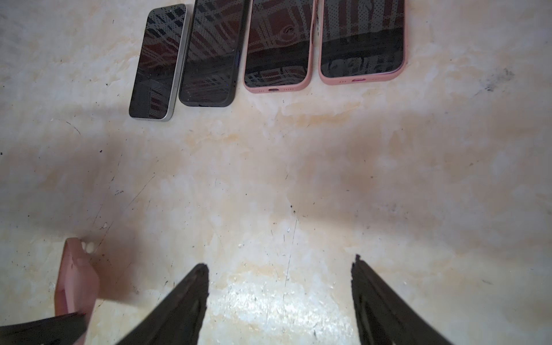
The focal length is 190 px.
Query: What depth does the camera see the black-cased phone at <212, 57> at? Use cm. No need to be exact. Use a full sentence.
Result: The z-distance from the camera to the black-cased phone at <212, 57> is 23cm.
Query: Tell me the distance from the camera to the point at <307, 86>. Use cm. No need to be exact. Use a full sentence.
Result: From where the picture was taken, the point at <307, 86> is about 20cm away.
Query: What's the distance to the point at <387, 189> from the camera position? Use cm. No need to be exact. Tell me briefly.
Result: The point at <387, 189> is at a depth of 16cm.
